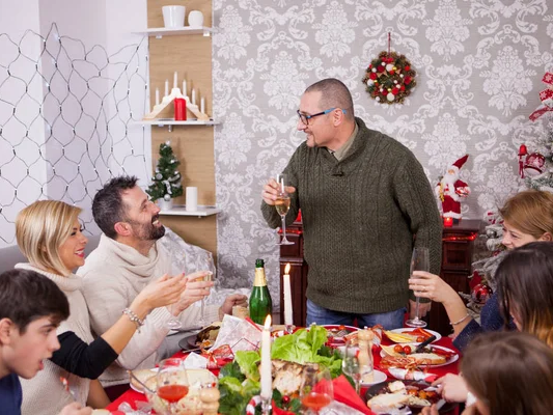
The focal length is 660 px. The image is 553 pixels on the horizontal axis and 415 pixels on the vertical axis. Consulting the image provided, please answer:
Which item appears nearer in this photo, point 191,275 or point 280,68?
point 191,275

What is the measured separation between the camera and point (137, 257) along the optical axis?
2.58 m

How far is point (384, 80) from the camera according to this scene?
4.66m

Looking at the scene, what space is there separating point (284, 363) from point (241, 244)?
3.43 m

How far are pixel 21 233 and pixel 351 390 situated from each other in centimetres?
118

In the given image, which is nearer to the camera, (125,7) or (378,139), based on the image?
(378,139)

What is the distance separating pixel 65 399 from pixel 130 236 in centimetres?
71

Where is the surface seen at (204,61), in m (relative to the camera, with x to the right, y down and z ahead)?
(-0.55, -1.12, 5.06)

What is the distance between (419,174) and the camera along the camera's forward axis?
2.85 meters

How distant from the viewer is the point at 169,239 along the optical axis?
16.3 ft

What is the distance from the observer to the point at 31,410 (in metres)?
2.02

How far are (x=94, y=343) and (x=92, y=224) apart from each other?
302 centimetres

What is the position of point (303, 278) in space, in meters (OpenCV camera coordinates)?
(0.19, 0.50, 4.59)

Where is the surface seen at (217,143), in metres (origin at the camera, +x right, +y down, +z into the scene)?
(-0.46, -0.50, 5.13)

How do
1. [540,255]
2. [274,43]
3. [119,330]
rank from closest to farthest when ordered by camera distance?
[540,255] < [119,330] < [274,43]

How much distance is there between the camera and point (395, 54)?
4598mm

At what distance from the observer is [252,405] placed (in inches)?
65.2

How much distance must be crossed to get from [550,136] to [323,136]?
174cm

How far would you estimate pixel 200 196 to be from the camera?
206 inches

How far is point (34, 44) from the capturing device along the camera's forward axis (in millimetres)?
4319

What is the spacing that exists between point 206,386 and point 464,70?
354cm

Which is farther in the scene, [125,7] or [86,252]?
[125,7]

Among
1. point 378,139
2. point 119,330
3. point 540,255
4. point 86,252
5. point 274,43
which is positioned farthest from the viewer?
point 274,43
